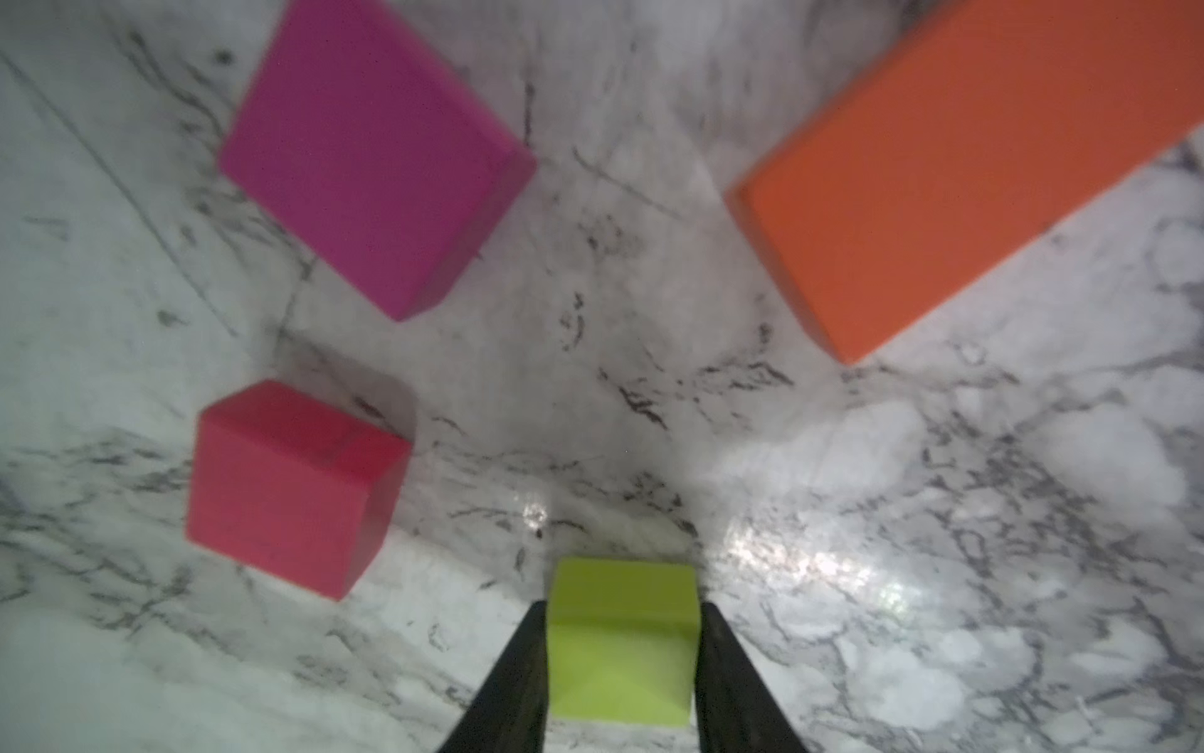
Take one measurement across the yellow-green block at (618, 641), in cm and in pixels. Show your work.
Actual size ≈ 2.9 cm
Opposite edges: (547, 636), (698, 647)
Size in the image = sqrt((698 - 547)^2 + (647 - 636)^2) = 151 px
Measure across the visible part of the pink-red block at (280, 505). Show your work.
Actual size ≈ 3.2 cm
Opposite edges: (256, 567), (322, 403)
Size in the image = sqrt((322 - 256)^2 + (567 - 403)^2) = 177 px
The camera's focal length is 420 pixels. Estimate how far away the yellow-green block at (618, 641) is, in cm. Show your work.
Distance = focal length * actual size / size in the image = 420 * 2.9 / 151 = 8.1 cm
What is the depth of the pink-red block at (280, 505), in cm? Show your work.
Distance = focal length * actual size / size in the image = 420 * 3.2 / 177 = 7.6 cm
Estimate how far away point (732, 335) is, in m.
0.077
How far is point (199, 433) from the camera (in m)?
0.072
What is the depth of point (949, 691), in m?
0.105
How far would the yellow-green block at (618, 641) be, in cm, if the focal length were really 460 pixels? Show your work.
Distance = focal length * actual size / size in the image = 460 * 2.9 / 151 = 8.8 cm
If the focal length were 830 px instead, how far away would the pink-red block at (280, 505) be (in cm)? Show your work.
Distance = focal length * actual size / size in the image = 830 * 3.2 / 177 = 15.0 cm
